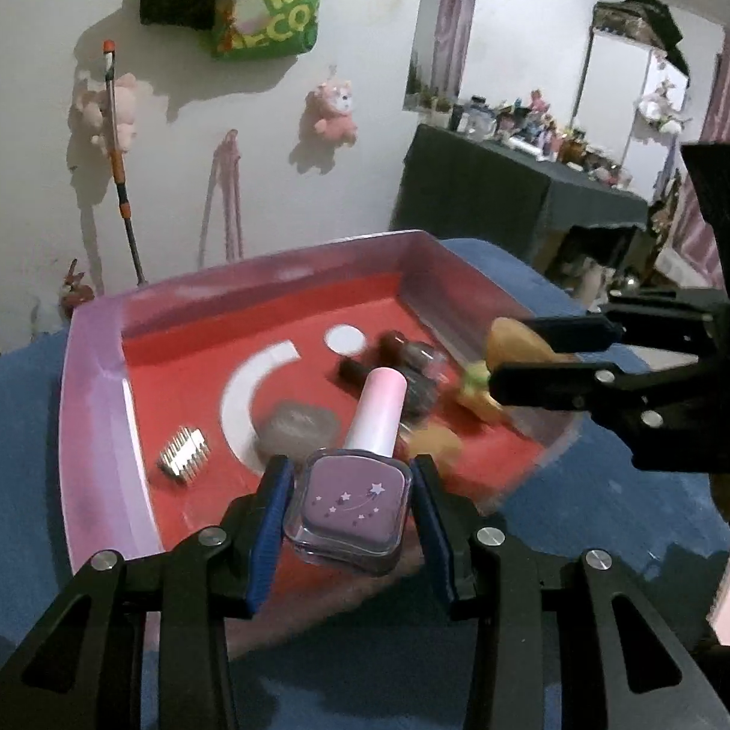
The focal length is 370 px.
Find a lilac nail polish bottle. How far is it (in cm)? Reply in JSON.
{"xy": [350, 503], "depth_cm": 10.2}
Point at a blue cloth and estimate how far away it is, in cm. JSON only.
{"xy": [374, 669], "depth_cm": 14.5}
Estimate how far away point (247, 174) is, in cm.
114.3
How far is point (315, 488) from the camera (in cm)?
10.5
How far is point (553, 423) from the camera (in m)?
0.25
